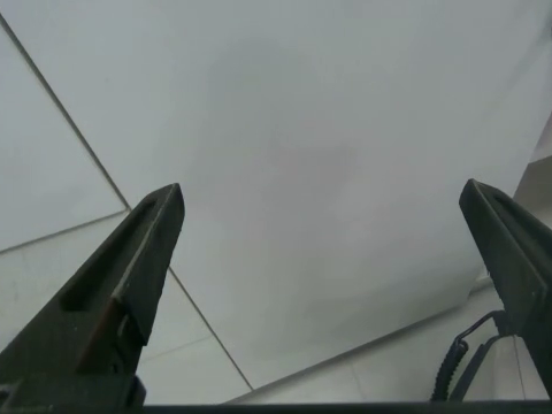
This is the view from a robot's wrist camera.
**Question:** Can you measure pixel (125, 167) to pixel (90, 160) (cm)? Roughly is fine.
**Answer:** 2

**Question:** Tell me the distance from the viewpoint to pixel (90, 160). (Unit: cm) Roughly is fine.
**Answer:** 23

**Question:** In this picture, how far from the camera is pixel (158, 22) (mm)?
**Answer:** 187

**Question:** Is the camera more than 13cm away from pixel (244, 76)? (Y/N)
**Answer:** Y

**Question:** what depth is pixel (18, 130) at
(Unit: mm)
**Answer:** 203

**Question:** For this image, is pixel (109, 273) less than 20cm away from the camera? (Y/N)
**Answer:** Y

